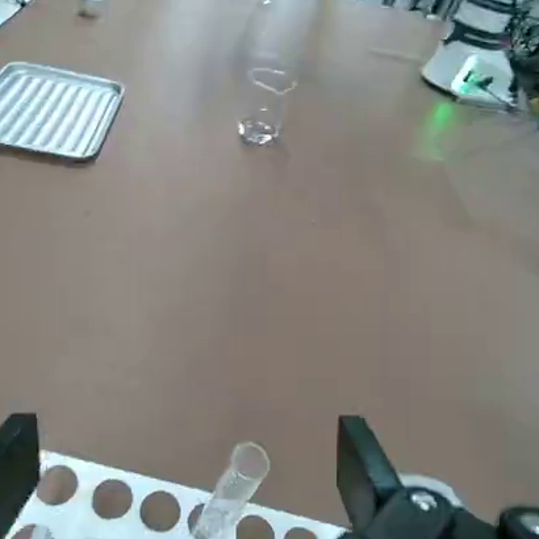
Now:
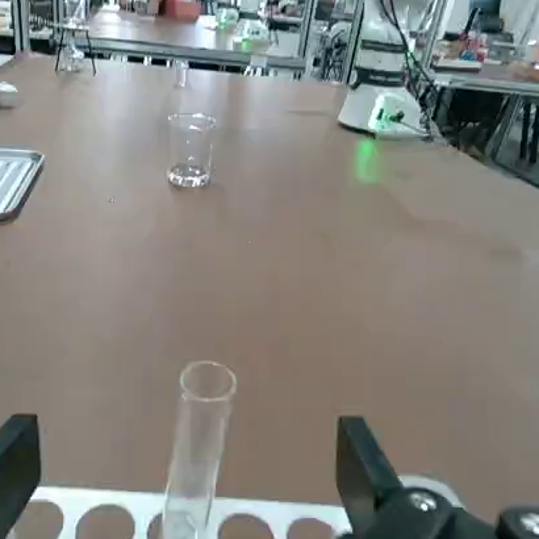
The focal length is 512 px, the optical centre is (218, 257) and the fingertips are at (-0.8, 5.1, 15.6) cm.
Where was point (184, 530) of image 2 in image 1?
[218, 522]
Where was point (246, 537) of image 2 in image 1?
[256, 533]
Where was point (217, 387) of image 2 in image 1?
[257, 469]
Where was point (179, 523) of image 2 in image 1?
[216, 517]
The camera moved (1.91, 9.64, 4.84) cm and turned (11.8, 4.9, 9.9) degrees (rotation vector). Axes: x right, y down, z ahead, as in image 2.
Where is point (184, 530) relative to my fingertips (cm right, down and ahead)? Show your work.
In image 1: (218, 522)
Lens distortion: small
Without the rotation = (218, 522) rotated by (-11.8, -4.9, -9.9) degrees = (233, 673)
Parallax in y = 673 - 530 = 143 px
Pixels from centre = 673 - 257 = 416 px
Depth = (focal length * move down - pixels from centre * move ahead) / parallax = (512 * 9.64 - 416 * 4.84) / 143 = (4935.68 - 2013.44) / 143 = 2922.24 / 143 = 20.4 cm
Right of the camera ~ -1.3 cm
Down from the camera ~ 11.0 cm
From the fingertips = (right, down, depth) - fingertips = (-1.3, 11.0, 20.4) - (-0.8, 5.1, 15.6) = (-0.5, 5.9, 4.8) cm
Between the fingers? no
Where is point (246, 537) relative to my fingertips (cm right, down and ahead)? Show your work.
In image 1: (256, 533)
Lens distortion: small
Without the rotation = (256, 533) rotated by (-11.8, -4.9, -9.9) degrees = (278, 676)
Parallax in y = 676 - 537 = 139 px
Pixels from centre = 676 - 257 = 419 px
Depth = (focal length * move down - pixels from centre * move ahead) / parallax = (512 * 9.64 - 419 * 4.84) / 139 = (4935.68 - 2027.96) / 139 = 2907.72 / 139 = 20.9 cm
Right of the camera = (x - centre x) * depth / focal length = (246 - 218) * 20.9 / 512 = 1.1 cm
Down from the camera = (y - centre y) * depth / focal length = (537 - 257) * 20.9 / 512 = 11.4 cm
From the fingertips = (right, down, depth) - fingertips = (1.1, 11.4, 20.9) - (-0.8, 5.1, 15.6) = (1.9, 6.3, 5.3) cm
Between the fingers? no
